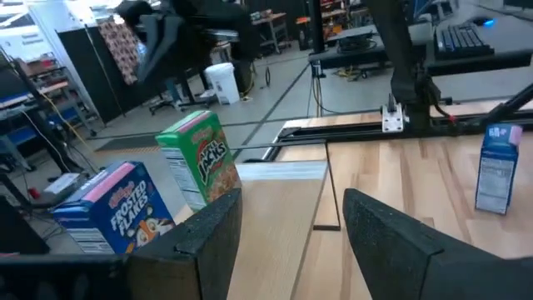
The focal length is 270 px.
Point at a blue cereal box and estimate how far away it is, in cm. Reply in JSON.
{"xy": [113, 216], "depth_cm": 23.3}
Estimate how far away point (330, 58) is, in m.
1.11
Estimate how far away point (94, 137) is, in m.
4.52
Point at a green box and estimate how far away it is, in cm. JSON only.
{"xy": [193, 142], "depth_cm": 32.7}
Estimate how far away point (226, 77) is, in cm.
425.6
